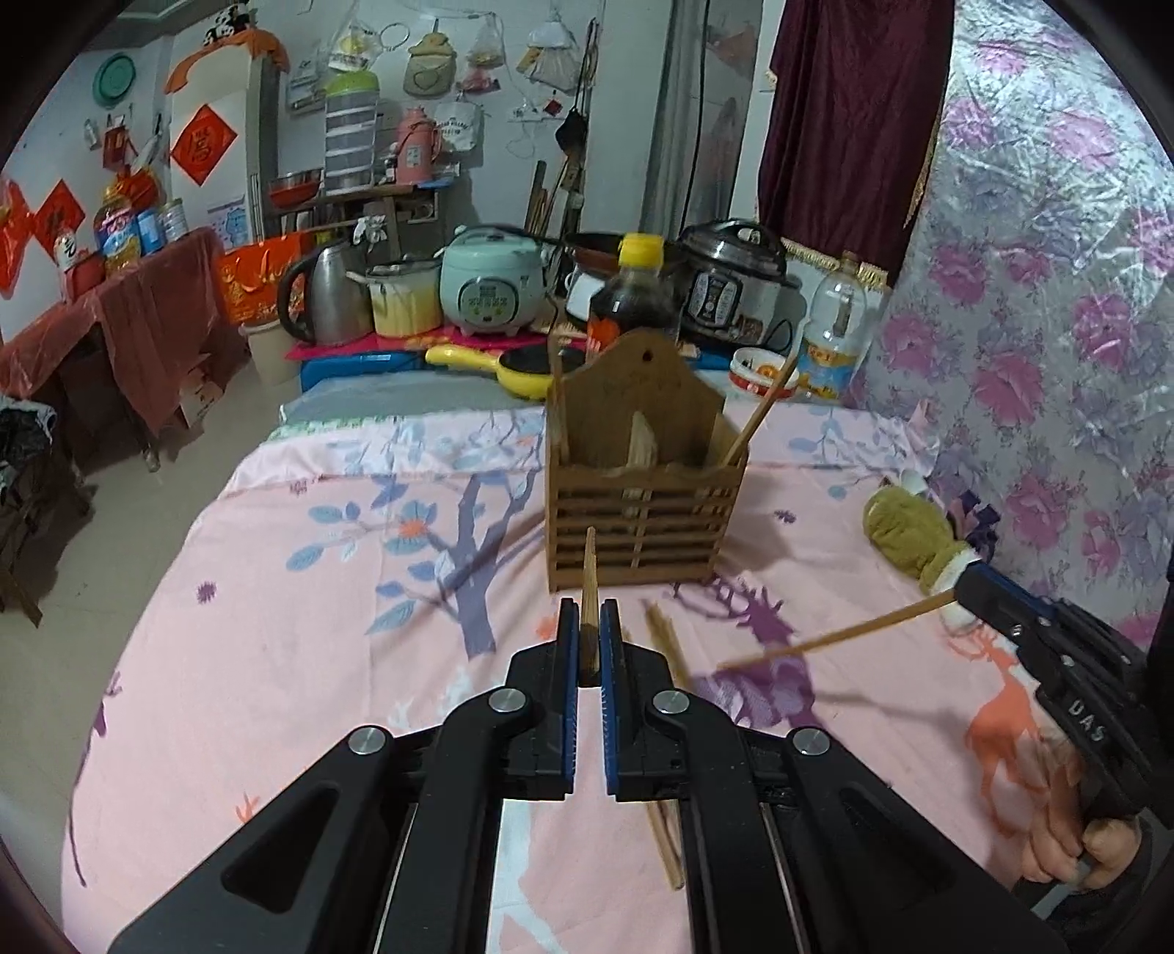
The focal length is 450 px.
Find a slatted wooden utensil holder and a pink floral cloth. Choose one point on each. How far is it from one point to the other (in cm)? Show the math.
Slatted wooden utensil holder: at (637, 435), depth ≈ 33.7 cm
Pink floral cloth: at (365, 571), depth ≈ 35.3 cm
Difference across the image ≈ 25.5 cm
Depth difference = 35.3 - 33.7 = 1.6 cm
Straight-line distance = sqrt(difference across the image^2 + depth difference^2) = sqrt(25.5^2 + 1.6^2) = 25.6 cm
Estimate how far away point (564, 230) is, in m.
1.95
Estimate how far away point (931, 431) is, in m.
0.59
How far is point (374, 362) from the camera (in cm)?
78.9
